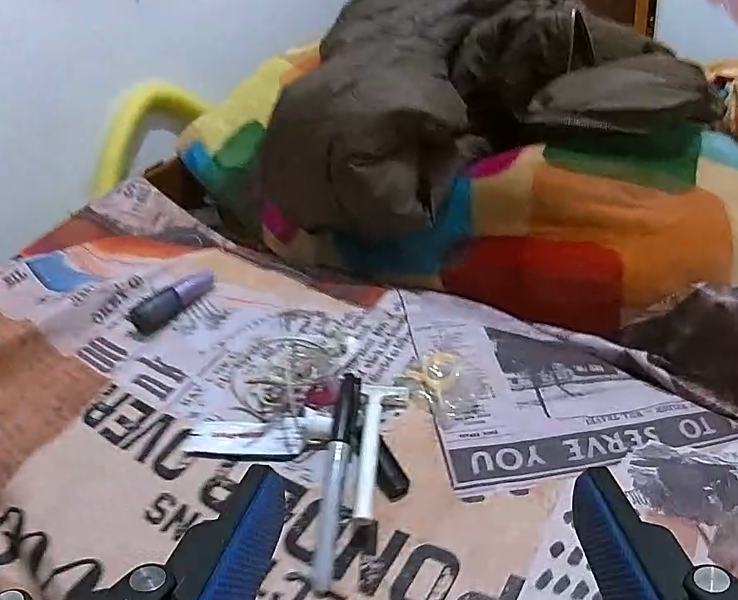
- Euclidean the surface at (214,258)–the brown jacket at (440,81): 27.8 cm
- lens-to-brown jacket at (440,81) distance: 41.5 cm
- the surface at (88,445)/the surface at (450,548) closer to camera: the surface at (450,548)
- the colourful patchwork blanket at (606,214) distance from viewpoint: 40.4 cm
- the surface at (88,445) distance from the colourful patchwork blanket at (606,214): 45.0 cm
